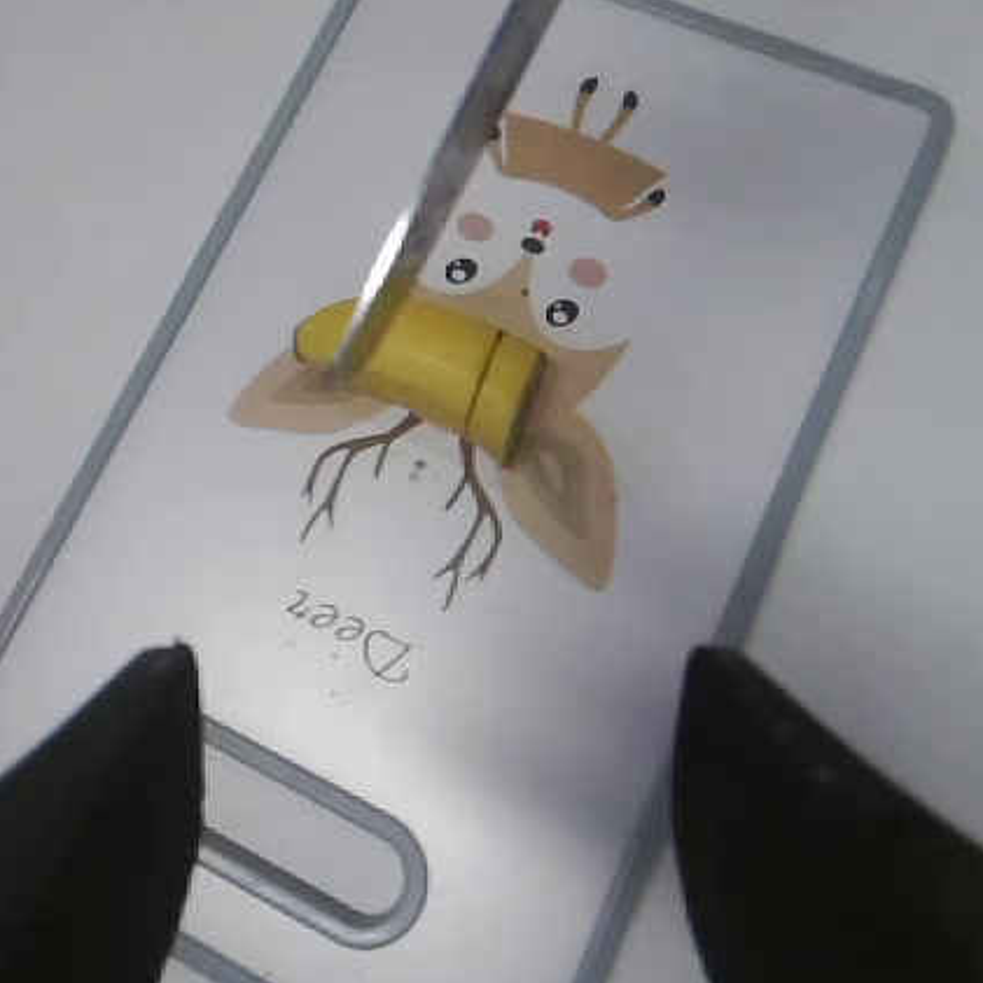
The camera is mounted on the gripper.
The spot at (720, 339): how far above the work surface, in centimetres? It's 0.0 centimeters up.
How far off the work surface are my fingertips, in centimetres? I'd estimate 25.3 centimeters.
